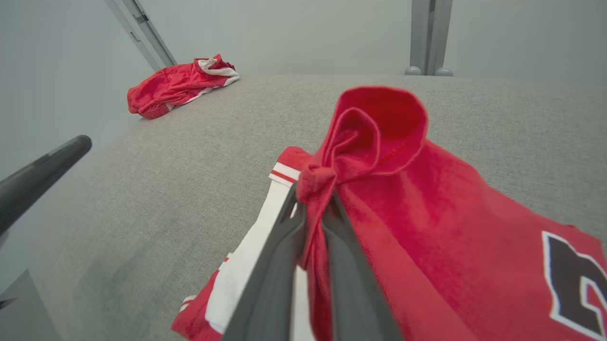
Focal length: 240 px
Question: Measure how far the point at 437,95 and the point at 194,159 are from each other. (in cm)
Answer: approx. 32.4 cm

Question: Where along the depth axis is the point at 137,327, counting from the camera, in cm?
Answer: approx. 19.9 cm

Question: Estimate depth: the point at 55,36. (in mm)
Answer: approx. 670 mm

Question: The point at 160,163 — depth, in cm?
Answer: approx. 34.4 cm

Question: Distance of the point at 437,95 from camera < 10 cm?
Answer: no

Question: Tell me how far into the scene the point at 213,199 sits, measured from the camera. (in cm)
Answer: approx. 26.0 cm

